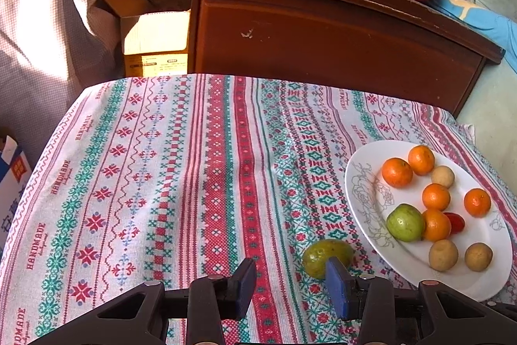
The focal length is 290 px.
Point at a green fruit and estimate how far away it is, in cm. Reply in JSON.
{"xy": [315, 255], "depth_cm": 19.1}
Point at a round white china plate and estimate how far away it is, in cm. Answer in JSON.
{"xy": [372, 198], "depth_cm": 25.6}
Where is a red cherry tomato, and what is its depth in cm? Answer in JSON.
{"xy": [458, 223], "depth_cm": 24.6}
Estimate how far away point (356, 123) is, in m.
0.356
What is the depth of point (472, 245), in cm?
22.4
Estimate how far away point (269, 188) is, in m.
0.247
